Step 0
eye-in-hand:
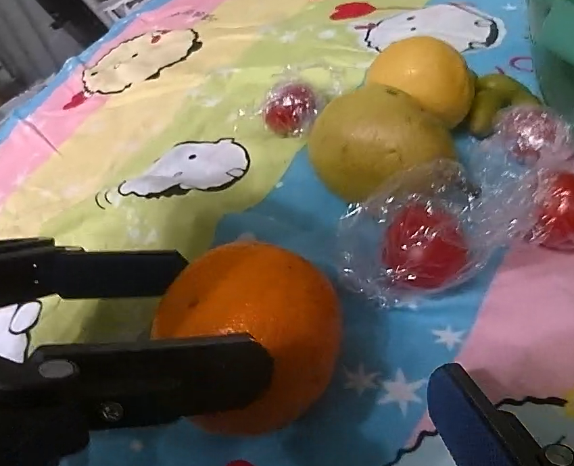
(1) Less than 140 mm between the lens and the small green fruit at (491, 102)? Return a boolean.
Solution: False
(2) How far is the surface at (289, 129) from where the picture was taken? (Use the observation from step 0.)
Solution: About 230 mm.
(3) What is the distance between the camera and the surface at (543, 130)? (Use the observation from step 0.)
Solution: Depth: 160 mm.
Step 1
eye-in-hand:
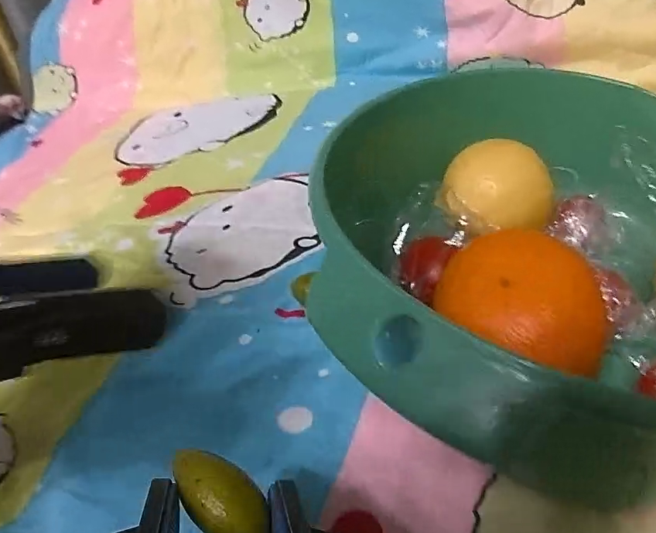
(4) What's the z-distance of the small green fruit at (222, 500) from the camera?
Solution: I'd say 101 mm.
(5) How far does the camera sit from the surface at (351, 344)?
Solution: 105 mm, roughly.
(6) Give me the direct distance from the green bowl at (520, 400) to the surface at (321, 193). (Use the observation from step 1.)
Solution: Somewhere around 90 mm.
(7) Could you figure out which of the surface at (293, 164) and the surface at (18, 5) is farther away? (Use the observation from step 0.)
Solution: It would be the surface at (18, 5).
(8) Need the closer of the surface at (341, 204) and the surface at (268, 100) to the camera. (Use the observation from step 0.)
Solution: It's the surface at (341, 204).
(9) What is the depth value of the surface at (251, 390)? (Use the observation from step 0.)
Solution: That's 94 mm.
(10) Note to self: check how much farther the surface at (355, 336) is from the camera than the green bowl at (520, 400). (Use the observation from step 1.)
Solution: Something like 25 mm.
